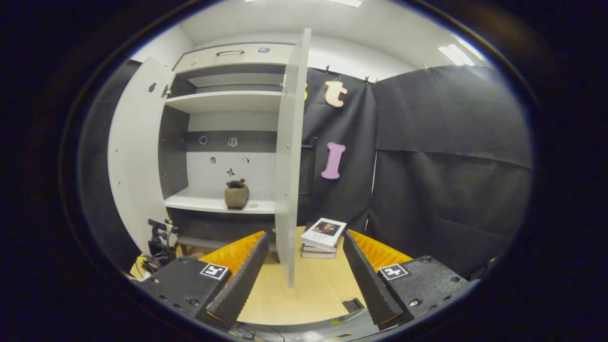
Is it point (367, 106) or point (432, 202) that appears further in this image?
point (367, 106)

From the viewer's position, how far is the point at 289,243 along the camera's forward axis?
0.28 metres

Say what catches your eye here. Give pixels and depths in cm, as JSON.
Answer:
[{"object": "shelved shoe", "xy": [236, 194], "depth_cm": 47.3}]

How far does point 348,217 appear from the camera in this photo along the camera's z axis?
1.25 m

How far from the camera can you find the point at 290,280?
323 mm

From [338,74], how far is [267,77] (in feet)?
2.77

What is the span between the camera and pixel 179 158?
54.4 cm

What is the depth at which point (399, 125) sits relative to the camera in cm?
92.0

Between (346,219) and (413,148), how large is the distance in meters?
0.86

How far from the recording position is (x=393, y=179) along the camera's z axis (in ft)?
3.35

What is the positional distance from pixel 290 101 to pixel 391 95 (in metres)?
1.14

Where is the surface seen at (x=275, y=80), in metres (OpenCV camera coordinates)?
(-0.141, -0.520, 0.601)

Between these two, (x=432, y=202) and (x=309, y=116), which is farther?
(x=309, y=116)

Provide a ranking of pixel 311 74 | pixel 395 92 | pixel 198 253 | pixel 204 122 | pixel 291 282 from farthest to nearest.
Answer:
pixel 311 74
pixel 395 92
pixel 204 122
pixel 198 253
pixel 291 282

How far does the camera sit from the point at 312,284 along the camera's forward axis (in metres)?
0.46

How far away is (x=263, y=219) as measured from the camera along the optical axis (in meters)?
0.78

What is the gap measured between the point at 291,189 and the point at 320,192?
929mm

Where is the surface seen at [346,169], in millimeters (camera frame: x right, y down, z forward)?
(327, -45, 1170)
